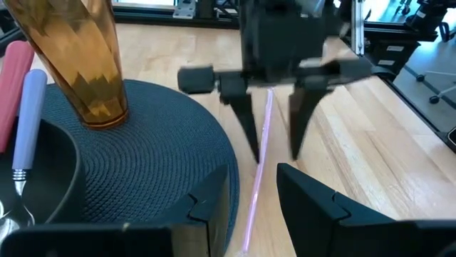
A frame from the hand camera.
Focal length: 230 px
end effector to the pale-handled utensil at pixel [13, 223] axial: 0.045 metres.
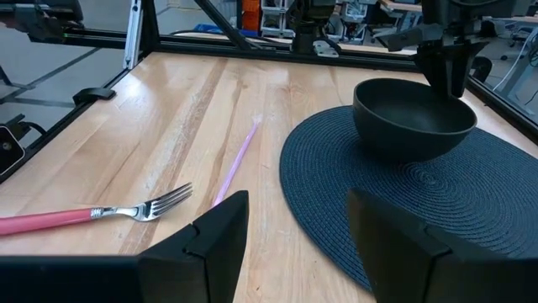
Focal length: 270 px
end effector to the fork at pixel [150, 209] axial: 0.145 metres.
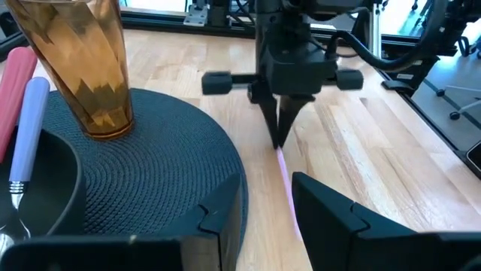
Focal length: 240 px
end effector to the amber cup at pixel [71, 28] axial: 0.131 metres.
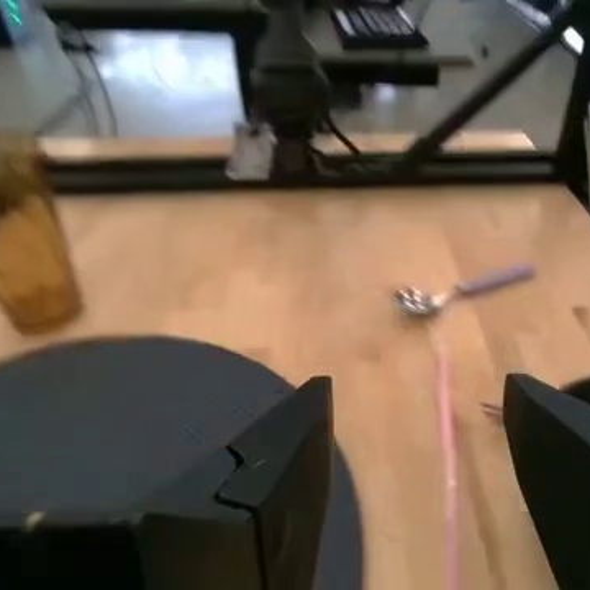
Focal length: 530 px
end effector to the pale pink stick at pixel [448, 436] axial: 0.235 metres.
